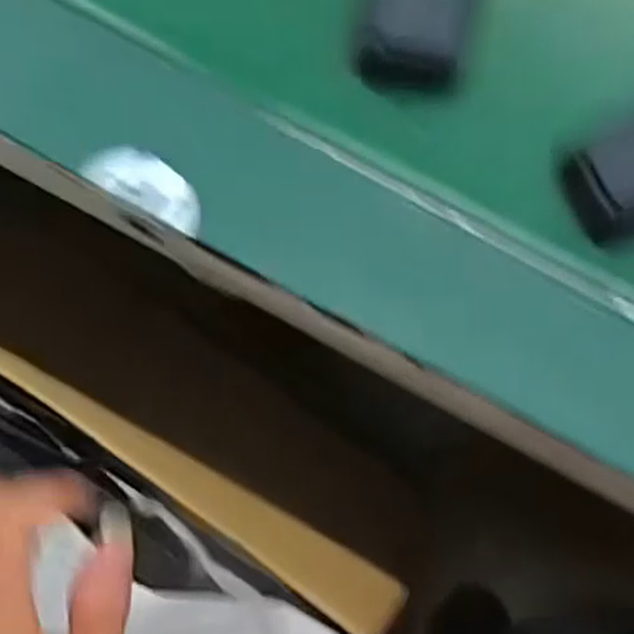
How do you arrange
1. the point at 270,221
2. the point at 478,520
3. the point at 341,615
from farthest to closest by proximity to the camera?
1. the point at 270,221
2. the point at 478,520
3. the point at 341,615

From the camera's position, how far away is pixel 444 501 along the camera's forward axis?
750 mm

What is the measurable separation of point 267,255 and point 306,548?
1.162ft

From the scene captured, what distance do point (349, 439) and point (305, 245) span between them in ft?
0.68

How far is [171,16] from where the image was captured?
82.9cm

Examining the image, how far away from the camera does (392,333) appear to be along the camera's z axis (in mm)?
796

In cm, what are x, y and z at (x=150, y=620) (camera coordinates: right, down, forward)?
(-12.6, 23.1, 57.5)

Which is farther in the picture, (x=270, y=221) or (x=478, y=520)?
(x=270, y=221)

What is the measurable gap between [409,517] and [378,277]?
0.24m

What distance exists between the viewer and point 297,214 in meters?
0.82

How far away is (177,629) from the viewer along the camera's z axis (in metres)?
0.57

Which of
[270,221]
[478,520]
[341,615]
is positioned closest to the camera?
[341,615]

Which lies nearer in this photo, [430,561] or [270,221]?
[430,561]

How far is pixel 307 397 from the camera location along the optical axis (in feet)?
2.57

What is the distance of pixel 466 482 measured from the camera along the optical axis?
29.44 inches

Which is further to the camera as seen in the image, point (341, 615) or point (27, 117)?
point (27, 117)

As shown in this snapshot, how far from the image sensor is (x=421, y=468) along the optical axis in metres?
0.75

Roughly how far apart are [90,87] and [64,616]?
65.7 cm

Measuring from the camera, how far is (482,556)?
2.430ft

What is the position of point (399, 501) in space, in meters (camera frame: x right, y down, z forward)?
(0.082, 0.185, 0.754)

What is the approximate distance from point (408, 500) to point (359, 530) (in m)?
0.06

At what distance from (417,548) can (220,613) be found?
24.6 centimetres

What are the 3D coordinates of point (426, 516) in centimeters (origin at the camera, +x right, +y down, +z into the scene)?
(10.9, 19.9, 75.1)
